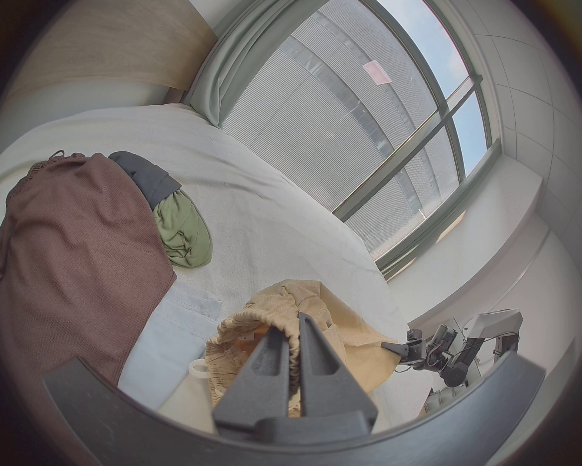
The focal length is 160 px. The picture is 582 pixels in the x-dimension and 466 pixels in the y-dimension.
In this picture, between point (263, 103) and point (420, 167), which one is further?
point (420, 167)

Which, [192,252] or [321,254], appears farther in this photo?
[321,254]

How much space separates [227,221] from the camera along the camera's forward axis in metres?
0.356

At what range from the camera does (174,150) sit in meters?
0.363

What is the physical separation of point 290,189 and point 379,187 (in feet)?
3.000

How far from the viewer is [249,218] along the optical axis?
0.427 m

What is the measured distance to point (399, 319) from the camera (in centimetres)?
76.2

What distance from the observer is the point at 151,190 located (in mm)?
198

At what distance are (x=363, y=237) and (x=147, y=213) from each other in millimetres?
1873

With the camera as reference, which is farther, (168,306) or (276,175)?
(276,175)

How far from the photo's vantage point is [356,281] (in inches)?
26.37

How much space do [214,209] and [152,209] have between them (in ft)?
0.526

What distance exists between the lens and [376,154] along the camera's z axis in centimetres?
126.1

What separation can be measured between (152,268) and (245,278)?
162 mm

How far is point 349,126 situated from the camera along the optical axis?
109.0 centimetres

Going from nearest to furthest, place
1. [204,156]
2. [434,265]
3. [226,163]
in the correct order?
[204,156] < [226,163] < [434,265]

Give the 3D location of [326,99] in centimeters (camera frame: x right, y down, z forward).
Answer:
(27.4, -100.4, 94.9)

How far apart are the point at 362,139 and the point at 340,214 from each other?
725mm

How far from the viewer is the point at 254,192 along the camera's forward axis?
558 mm

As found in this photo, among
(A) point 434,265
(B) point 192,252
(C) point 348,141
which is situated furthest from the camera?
(A) point 434,265

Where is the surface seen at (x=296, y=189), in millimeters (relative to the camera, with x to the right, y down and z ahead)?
(42, -309, 1084)

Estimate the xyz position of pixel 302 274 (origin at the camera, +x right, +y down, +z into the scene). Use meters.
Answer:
(0.032, 0.113, 0.422)

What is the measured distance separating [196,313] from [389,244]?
2.210 m
